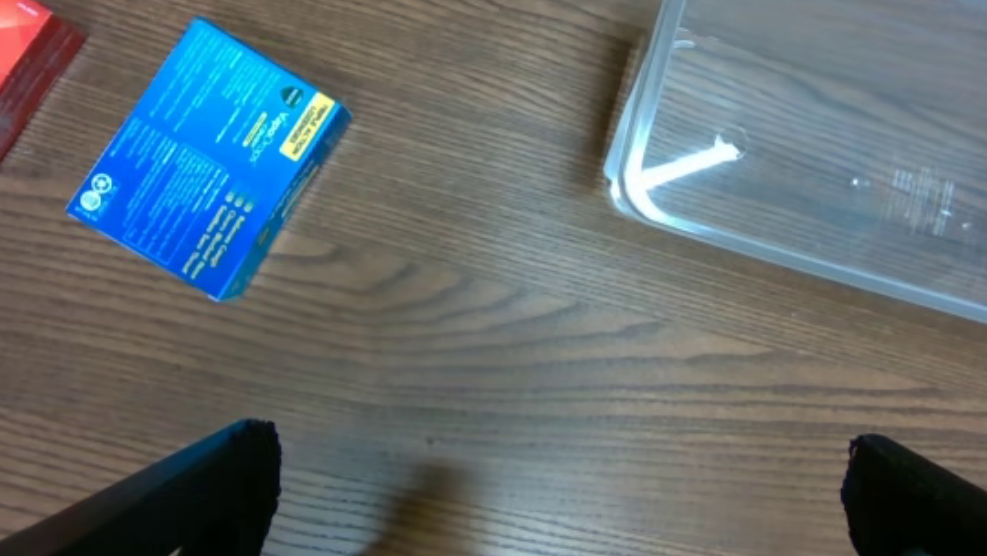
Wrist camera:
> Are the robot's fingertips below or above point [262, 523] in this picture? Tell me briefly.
In the picture, the robot's fingertips are above point [262, 523].
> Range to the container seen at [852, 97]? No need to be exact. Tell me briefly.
Somewhere near 351mm.
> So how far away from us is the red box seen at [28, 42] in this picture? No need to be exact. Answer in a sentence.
The depth is 271mm.
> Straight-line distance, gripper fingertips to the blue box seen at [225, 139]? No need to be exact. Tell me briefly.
Approximately 258mm.
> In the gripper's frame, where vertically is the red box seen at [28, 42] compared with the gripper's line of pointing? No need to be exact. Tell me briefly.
A correction of 37mm up.
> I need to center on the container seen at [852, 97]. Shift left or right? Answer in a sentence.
I'd say right.
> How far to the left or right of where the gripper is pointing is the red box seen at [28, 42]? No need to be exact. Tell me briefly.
Roughly 244mm to the left.
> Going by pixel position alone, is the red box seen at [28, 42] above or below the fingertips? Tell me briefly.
In the image, the red box seen at [28, 42] is above the fingertips.
